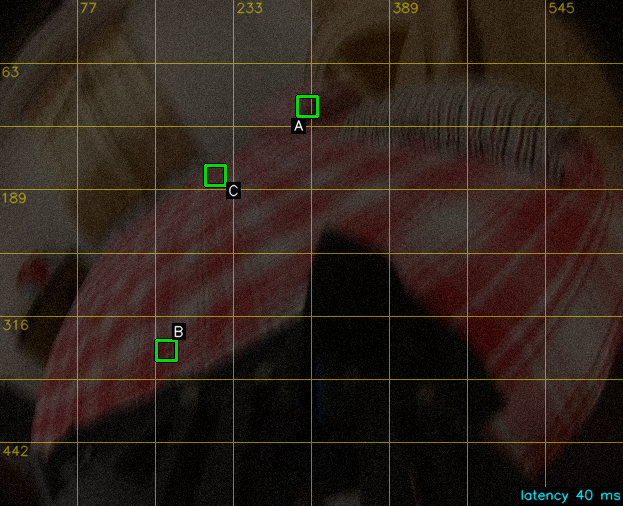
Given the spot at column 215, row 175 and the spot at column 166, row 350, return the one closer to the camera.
The spot at column 166, row 350
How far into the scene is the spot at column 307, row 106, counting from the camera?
865 mm
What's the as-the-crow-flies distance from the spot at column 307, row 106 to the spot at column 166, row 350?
1015 mm
